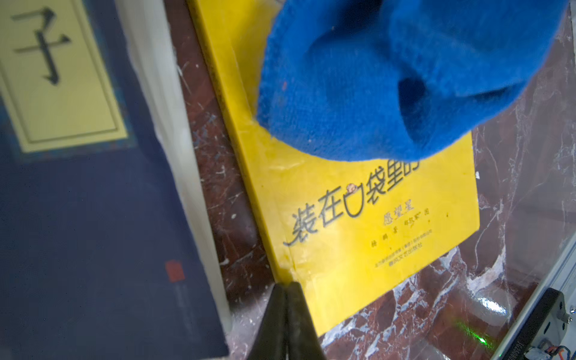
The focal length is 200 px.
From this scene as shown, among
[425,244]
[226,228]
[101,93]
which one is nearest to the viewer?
[101,93]

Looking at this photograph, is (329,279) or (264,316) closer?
(264,316)

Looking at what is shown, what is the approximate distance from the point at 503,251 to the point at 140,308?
0.984 ft

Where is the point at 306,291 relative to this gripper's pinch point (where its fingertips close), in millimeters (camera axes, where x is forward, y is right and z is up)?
(6, 10, -3)

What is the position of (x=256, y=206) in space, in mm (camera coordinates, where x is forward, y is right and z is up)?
(92, -14, -12)

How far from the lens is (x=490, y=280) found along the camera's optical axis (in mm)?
196

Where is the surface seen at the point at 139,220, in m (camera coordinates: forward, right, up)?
(0.072, -0.053, -0.014)

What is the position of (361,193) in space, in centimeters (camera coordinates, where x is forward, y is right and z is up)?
(10.7, 3.9, -0.8)

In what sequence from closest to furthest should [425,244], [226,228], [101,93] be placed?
[101,93], [226,228], [425,244]

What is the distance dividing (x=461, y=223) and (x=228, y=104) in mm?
168

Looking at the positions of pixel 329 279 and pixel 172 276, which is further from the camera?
pixel 329 279

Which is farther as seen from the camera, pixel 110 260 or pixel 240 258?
pixel 240 258

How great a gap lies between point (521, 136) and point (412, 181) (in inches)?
6.89

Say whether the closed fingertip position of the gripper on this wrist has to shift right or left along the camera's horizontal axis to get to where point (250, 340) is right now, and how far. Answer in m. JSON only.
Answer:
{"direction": "left", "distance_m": 0.019}

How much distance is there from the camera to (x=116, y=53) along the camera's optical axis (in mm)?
64

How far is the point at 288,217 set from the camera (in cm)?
9.4

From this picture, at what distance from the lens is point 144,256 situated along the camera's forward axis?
0.242 feet

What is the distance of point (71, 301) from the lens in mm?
67

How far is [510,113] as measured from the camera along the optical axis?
0.184m

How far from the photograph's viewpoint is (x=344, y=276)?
10.8 centimetres

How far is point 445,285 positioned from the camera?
0.169m

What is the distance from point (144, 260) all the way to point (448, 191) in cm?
17.1

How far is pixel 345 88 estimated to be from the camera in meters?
0.071

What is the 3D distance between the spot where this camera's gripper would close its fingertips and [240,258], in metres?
0.027

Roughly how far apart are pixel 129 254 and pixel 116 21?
2.85 inches

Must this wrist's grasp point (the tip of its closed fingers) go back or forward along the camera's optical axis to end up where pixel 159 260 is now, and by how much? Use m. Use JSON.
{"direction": "back", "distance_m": 0.019}

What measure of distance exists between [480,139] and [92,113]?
248 mm
